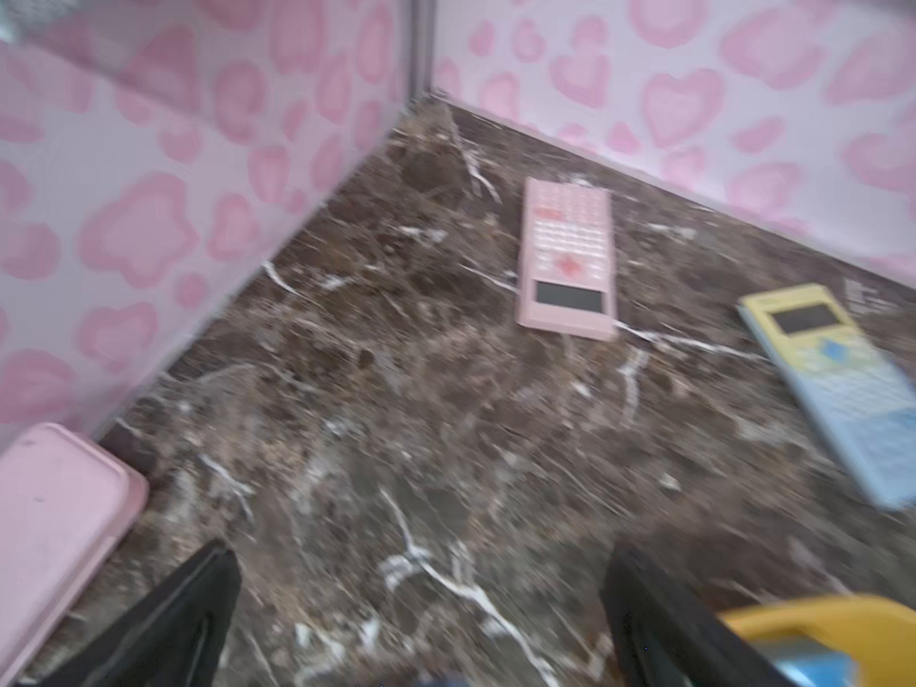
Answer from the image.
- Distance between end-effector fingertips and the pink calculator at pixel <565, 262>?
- 0.313 m
